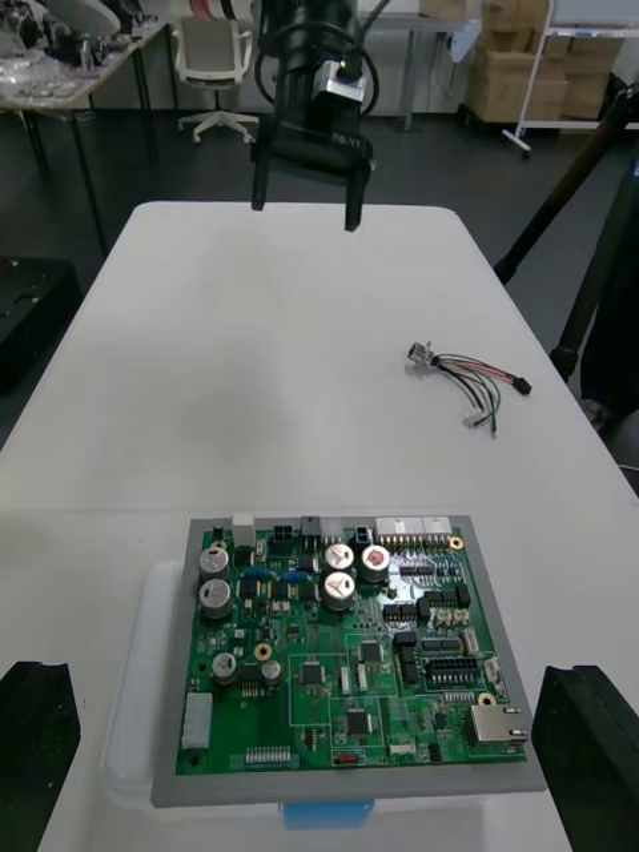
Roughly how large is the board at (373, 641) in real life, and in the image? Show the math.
Physical size ≈ 17.1 cm
Edges: (189, 649), (490, 637)
Size in pixels = √((490 - 189)² + (649 - 637)²) = 301 px
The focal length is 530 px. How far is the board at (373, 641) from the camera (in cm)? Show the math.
Distance = focal length · physical size / size in pixels = 530 · 17.1 / 301 = 30.1 cm
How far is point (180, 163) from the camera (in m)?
3.581
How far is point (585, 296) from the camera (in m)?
0.991
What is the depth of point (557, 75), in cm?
399.8
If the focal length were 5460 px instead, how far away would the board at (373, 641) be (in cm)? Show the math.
Distance = focal length · physical size / size in pixels = 5460 · 17.1 / 301 = 310.2 cm
